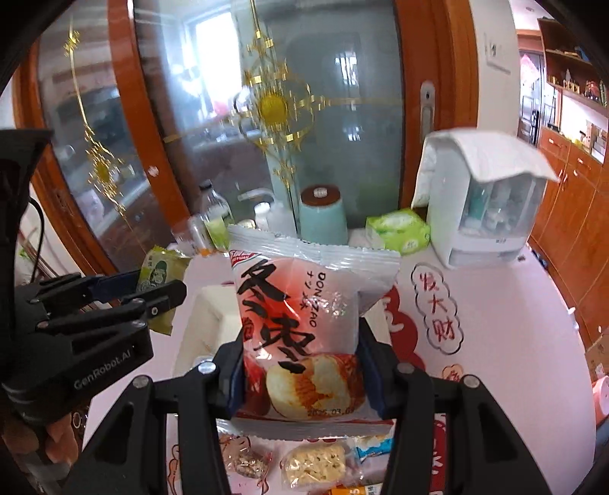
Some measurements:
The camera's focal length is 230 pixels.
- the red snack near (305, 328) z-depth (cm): 8.9
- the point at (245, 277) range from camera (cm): 10.2
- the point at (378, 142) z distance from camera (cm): 47.9
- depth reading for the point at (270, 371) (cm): 8.1
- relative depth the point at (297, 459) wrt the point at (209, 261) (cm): -36.4
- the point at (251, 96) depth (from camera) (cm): 40.8
